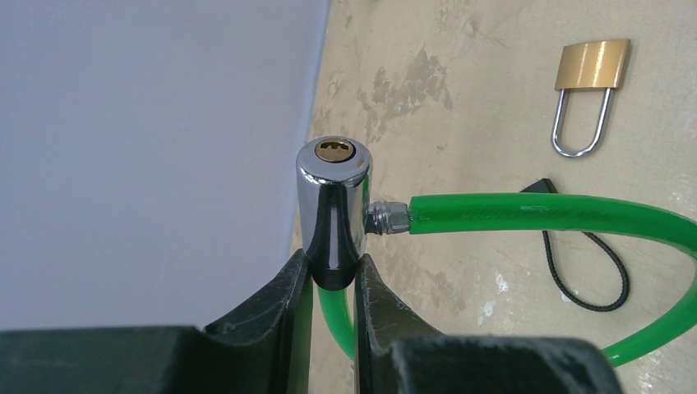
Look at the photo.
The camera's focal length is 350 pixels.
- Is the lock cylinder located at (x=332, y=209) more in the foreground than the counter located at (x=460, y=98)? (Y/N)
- Y
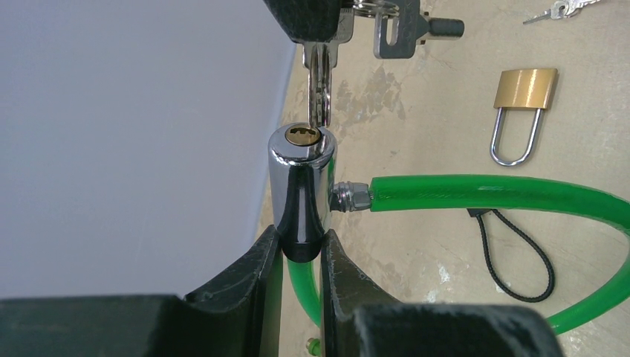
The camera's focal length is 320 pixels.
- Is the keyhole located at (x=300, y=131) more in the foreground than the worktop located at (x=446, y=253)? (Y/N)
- Y
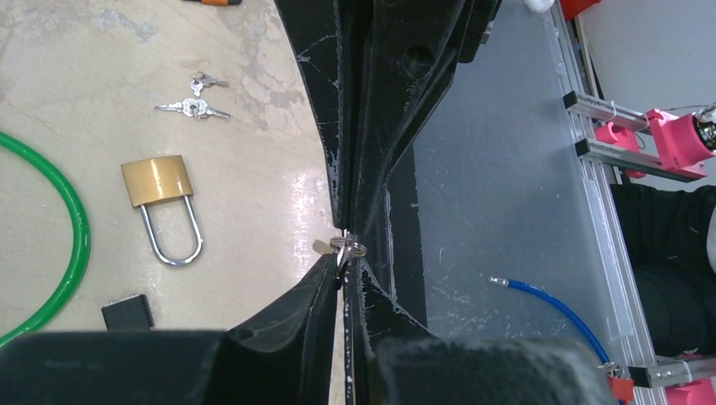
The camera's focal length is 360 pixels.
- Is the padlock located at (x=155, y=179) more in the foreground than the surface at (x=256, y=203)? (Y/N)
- Y
